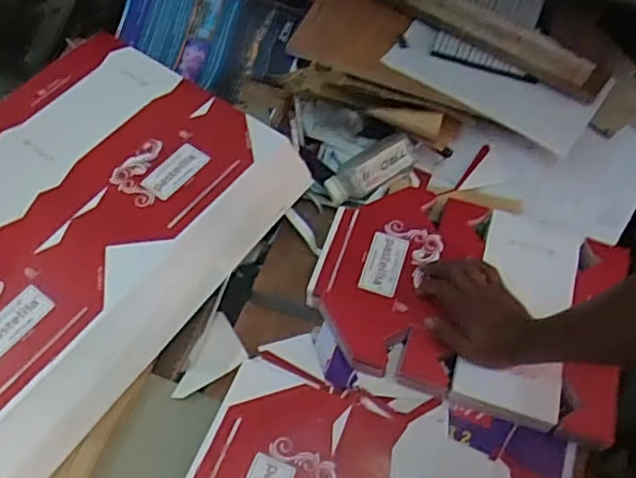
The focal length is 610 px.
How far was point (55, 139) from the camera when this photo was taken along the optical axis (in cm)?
85.7

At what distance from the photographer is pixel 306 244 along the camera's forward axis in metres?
0.85

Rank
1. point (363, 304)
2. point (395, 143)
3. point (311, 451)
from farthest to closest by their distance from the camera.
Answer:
point (395, 143) → point (363, 304) → point (311, 451)

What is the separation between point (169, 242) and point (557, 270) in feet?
1.67

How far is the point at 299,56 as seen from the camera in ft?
3.30

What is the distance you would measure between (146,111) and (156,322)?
1.001 ft

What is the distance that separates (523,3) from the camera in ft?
3.16

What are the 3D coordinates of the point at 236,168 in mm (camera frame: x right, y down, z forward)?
(-111, -95, 820)

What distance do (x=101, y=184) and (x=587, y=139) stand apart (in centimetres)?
69.6

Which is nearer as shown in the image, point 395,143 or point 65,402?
point 65,402

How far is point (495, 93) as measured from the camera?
914 millimetres

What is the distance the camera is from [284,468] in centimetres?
66.4

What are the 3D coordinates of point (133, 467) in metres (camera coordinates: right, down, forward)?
(-0.211, 0.261, 0.691)

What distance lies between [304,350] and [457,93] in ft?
1.49

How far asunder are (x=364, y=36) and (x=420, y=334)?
500 millimetres

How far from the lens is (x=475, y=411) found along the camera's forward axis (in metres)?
0.74

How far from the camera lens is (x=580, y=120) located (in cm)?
88.5

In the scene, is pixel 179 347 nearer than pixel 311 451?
No

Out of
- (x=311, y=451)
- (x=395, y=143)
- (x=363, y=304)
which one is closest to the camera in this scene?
(x=311, y=451)

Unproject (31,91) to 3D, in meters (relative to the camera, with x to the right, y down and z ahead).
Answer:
(-0.432, -0.222, 0.912)

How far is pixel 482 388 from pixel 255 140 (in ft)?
1.45

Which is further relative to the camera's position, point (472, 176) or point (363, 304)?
point (472, 176)

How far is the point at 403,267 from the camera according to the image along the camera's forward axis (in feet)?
2.62
